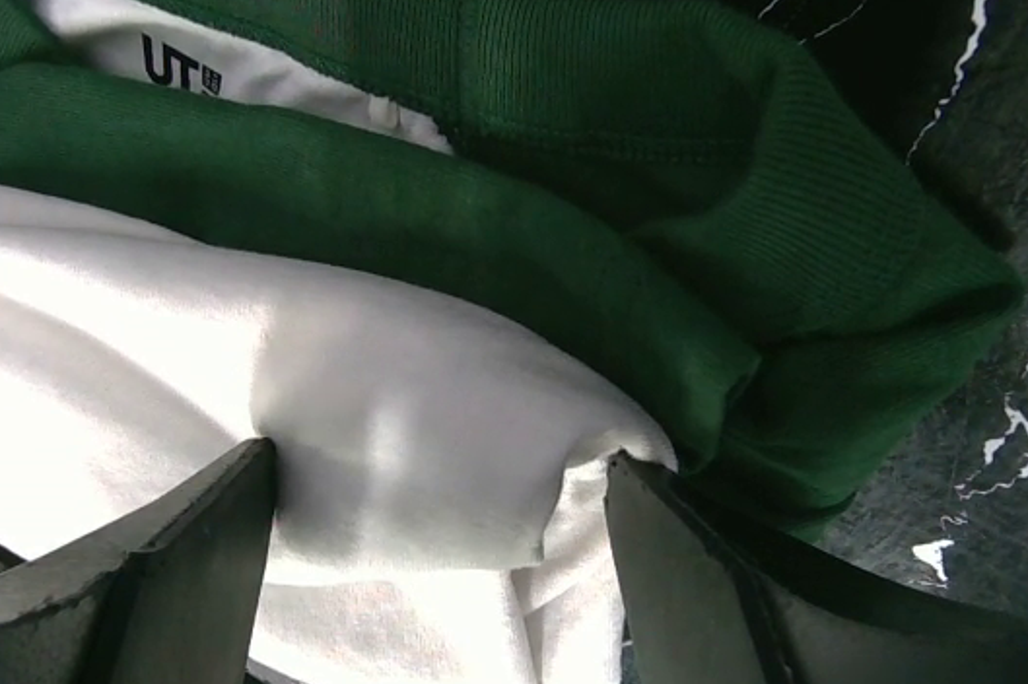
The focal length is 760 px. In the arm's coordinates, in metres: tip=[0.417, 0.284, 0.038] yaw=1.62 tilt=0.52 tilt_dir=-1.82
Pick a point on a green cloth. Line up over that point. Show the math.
Green cloth: at (661, 195)
Going straight down, the gripper lands at: (437, 459)
Error right in the image: about 0.029 m
Error up in the image: about 0.057 m
Image right, in the arm's axes = (cos(yaw), sin(yaw)) = (cos(1.62), sin(1.62)) = (-0.049, 0.999)
Image up, in the arm's axes = (-sin(yaw), cos(yaw)) = (-0.999, -0.049)
Move = error right * image right + error up * image up = 0.029 * (-0.049, 0.999) + 0.057 * (-0.999, -0.049) = (-0.058, 0.026) m
Target = tip + move = (0.417, 0.284) + (-0.058, 0.026) = (0.359, 0.310) m
Length of the move = sqrt((-0.058)^2 + 0.026^2) = 0.064 m
Lined up to begin with (within 0.02 m)? 0.064 >= 0.02, so no
